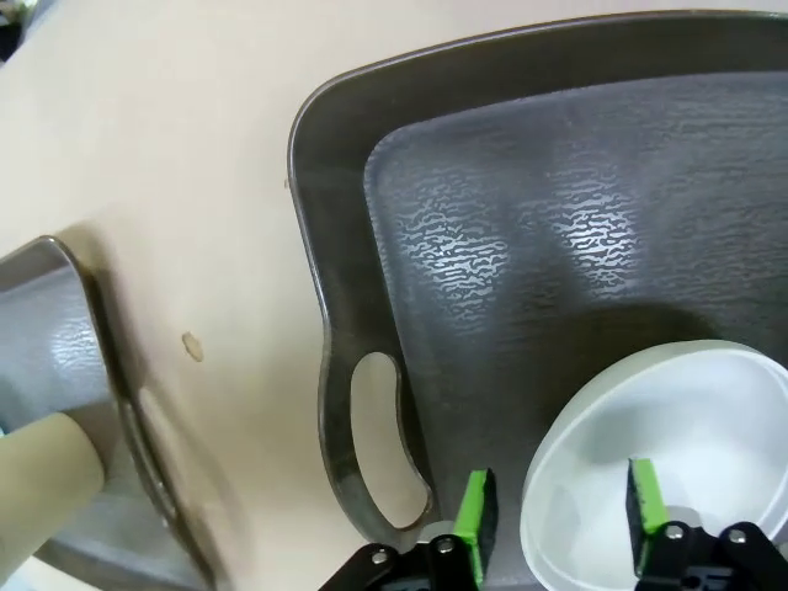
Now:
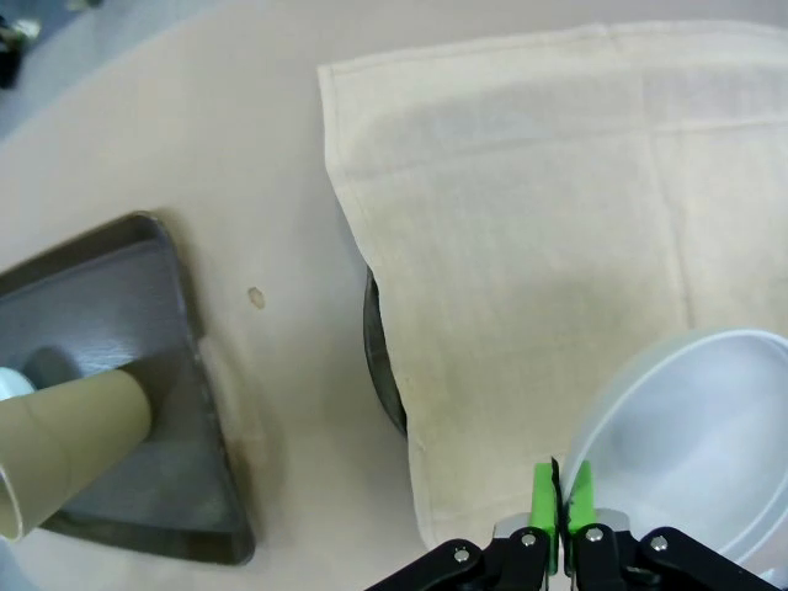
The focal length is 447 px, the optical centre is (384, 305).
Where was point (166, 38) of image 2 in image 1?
out of view
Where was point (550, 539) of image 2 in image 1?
on the gripper
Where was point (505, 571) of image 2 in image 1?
on the gripper
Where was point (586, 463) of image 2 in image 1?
on the gripper
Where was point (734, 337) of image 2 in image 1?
on the gripper
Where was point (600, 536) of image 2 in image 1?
on the gripper
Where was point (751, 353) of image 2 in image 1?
on the gripper
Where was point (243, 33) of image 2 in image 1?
out of view
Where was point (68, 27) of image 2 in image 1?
out of view
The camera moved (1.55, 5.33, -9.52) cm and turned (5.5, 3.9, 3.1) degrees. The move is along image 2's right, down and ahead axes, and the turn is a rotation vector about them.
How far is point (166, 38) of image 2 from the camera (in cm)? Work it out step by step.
Same point in image 1: out of view, so can't triangulate
Estimated depth ≈ 21.8 cm
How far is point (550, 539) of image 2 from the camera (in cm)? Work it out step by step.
Same point in image 1: it moves with the camera, so can't triangulate
Estimated depth ≈ 9.3 cm
